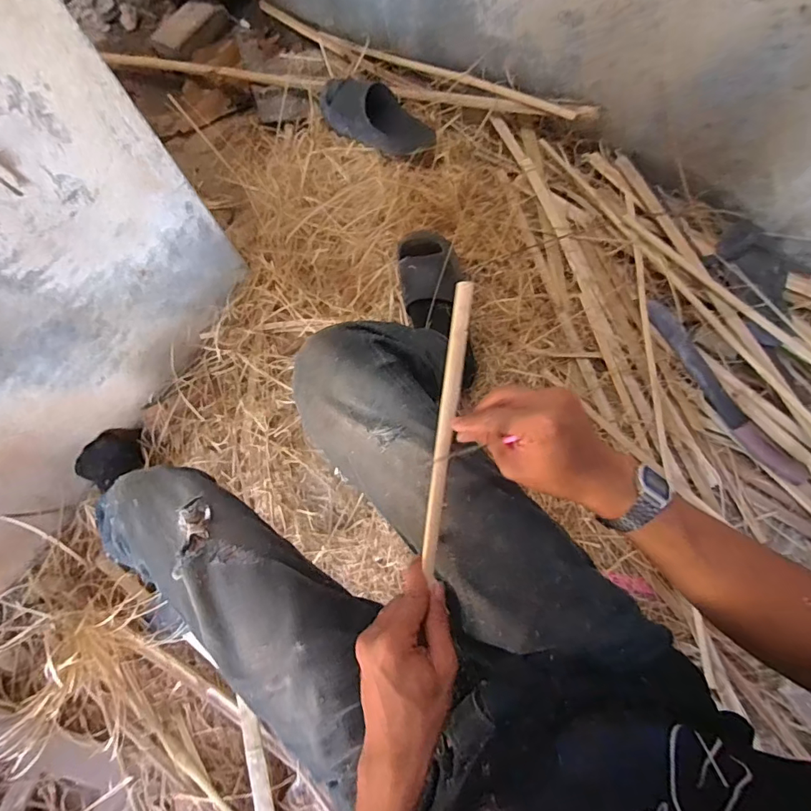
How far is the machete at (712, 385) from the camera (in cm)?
86.5
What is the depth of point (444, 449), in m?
0.432
